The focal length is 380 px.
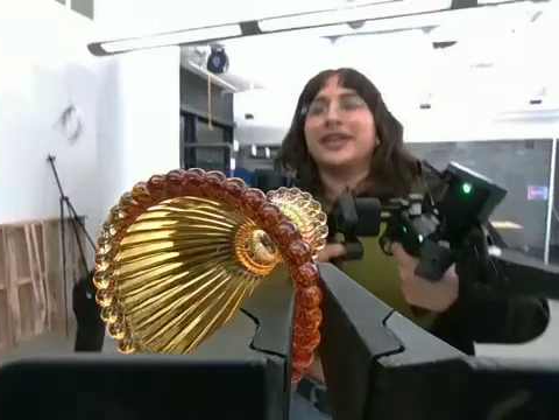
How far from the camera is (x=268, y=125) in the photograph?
5319 mm

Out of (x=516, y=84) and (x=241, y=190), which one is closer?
(x=241, y=190)

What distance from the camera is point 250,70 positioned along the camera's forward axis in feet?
16.98

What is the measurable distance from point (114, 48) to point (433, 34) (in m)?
3.24

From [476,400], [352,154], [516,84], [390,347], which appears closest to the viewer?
[476,400]

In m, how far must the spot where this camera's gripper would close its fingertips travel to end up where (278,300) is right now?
0.03

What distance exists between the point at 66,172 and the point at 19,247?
31.84 inches

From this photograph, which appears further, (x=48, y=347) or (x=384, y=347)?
(x=48, y=347)

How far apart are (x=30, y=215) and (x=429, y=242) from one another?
3.73 m

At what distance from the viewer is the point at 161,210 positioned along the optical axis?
0.12 metres

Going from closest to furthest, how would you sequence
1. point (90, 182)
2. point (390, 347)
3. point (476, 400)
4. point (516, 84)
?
point (476, 400) → point (390, 347) → point (90, 182) → point (516, 84)

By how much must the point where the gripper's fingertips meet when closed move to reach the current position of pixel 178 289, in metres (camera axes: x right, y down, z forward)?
(-0.039, 0.006, 0.013)

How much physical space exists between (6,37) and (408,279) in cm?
381.7

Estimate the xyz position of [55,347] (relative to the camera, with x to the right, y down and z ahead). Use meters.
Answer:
(-2.087, 1.274, 3.398)

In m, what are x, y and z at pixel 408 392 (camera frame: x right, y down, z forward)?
(0.016, 0.023, 0.048)

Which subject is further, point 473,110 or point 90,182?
point 473,110

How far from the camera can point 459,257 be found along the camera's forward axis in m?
0.52

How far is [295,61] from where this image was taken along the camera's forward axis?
5053mm

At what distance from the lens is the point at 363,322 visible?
0.229ft

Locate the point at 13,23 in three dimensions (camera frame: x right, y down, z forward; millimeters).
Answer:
(-2234, -1560, 3072)

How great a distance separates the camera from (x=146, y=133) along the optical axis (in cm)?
366.3

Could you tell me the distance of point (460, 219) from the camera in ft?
1.65

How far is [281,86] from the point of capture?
5.18m

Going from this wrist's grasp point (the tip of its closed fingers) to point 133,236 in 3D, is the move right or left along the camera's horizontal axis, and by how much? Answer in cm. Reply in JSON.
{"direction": "left", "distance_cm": 5.2}

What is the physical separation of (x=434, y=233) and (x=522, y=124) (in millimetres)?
4895

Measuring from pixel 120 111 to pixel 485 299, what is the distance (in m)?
3.76

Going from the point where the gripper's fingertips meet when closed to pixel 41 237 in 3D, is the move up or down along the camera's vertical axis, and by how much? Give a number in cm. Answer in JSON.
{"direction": "down", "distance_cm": 23.4}
